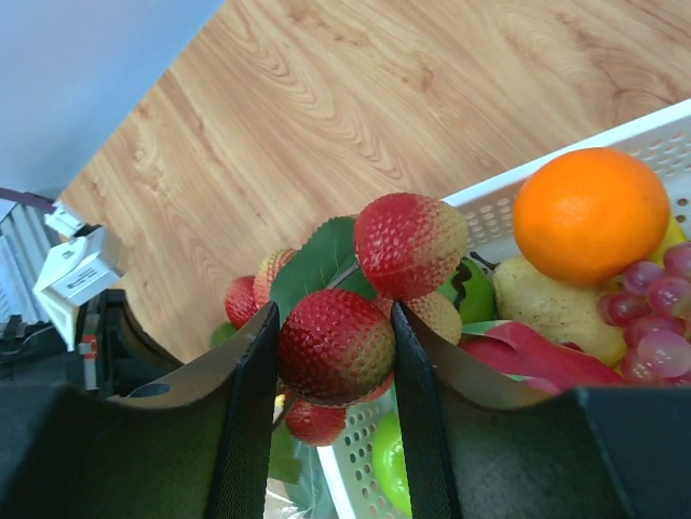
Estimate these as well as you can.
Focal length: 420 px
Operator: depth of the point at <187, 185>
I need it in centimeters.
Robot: 49.1 centimeters
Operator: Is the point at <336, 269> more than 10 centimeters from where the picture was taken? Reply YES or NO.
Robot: YES
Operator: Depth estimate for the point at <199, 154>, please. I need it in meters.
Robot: 0.492 meters
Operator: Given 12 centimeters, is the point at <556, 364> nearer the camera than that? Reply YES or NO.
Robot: NO
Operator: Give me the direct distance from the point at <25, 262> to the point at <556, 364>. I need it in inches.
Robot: 26.6 inches
